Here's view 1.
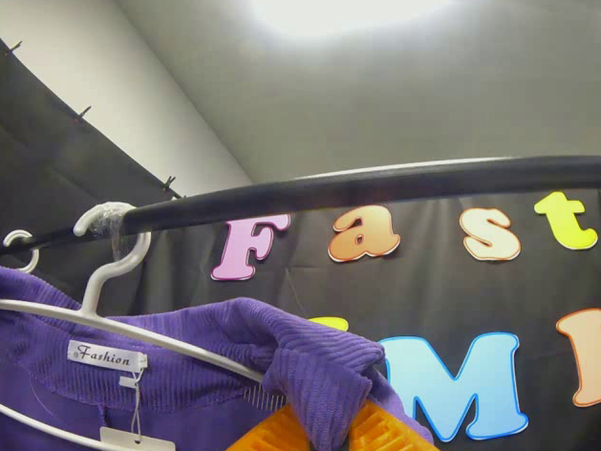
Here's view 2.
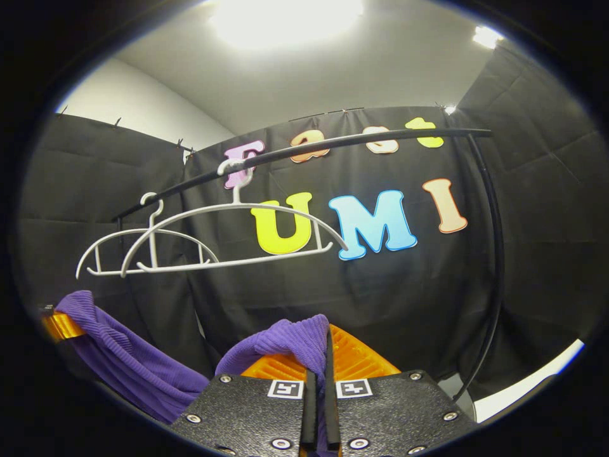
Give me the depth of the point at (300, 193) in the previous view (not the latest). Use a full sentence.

The range from the camera to the point at (300, 193) in the previous view (not the latest) is 0.5 ft.

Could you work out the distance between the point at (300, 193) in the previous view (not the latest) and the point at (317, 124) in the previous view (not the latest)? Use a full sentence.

The straight-line distance between the point at (300, 193) in the previous view (not the latest) and the point at (317, 124) in the previous view (not the latest) is 7.6 ft.

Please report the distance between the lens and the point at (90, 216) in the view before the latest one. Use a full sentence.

The depth at the point at (90, 216) in the view before the latest one is 0.6 ft.

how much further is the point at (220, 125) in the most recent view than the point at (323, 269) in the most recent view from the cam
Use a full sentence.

Relative to the camera, the point at (220, 125) in the most recent view is deeper than the point at (323, 269) in the most recent view by 5.5 ft.

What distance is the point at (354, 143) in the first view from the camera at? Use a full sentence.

The picture puts the point at (354, 143) in the first view at a depth of 7.8 ft.

